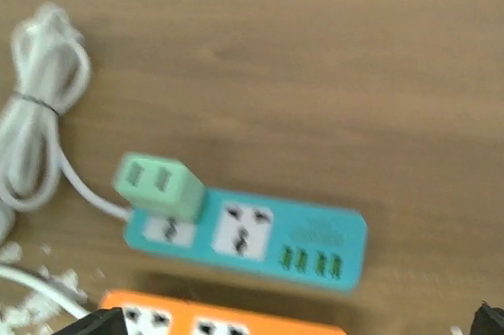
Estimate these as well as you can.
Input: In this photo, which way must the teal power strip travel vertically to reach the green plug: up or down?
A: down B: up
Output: B: up
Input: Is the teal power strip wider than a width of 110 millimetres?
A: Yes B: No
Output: B: No
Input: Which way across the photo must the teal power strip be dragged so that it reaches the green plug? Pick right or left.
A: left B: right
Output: A: left
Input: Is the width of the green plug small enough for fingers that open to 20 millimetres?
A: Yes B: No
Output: B: No
